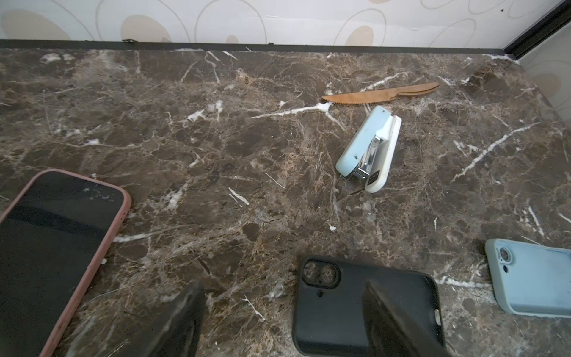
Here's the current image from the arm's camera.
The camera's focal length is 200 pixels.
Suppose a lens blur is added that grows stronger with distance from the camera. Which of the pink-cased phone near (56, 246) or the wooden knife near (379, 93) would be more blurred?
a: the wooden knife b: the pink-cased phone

a

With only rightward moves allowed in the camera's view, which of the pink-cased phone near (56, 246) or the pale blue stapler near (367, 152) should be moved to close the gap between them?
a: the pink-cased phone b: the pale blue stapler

a

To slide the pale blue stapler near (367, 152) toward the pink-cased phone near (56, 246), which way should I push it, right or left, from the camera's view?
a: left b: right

a

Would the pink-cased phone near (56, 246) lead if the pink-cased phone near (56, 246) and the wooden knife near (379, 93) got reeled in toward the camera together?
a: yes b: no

a

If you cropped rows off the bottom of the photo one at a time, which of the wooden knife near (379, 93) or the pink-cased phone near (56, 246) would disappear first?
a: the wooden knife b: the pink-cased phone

b

